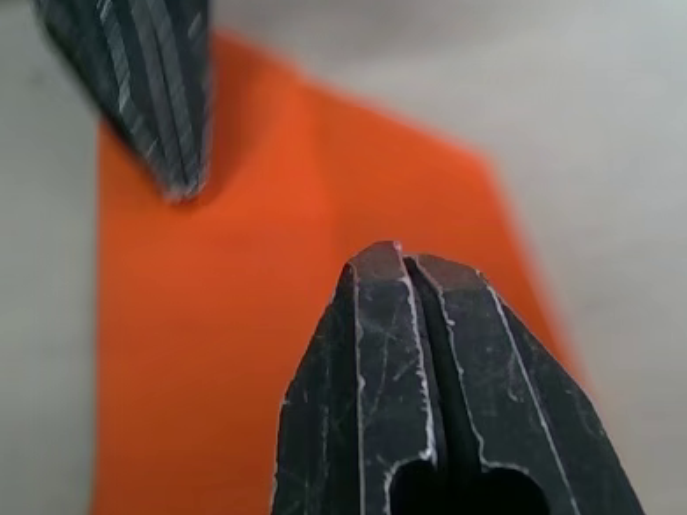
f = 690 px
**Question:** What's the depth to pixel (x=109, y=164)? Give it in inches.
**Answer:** 5.3 in

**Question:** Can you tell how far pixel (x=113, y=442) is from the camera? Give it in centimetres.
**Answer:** 10.9 cm

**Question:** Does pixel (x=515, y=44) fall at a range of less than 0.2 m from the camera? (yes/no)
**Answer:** Yes

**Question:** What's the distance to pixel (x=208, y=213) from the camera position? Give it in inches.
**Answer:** 5.1 in

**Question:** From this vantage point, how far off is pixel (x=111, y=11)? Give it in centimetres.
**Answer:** 12.4 cm

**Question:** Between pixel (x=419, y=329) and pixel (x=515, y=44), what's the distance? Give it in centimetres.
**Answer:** 10.7 cm

